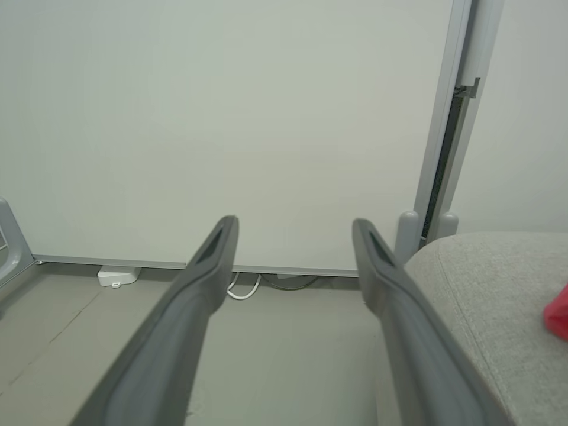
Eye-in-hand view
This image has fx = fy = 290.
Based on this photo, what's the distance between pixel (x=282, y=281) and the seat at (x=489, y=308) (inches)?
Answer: around 22.6 inches
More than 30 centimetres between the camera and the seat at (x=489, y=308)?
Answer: no
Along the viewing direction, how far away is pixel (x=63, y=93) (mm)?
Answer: around 564 millimetres
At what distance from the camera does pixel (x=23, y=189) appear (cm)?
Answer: around 68.2 centimetres
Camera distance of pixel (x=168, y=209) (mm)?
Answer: around 664 millimetres
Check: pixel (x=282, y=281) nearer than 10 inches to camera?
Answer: no
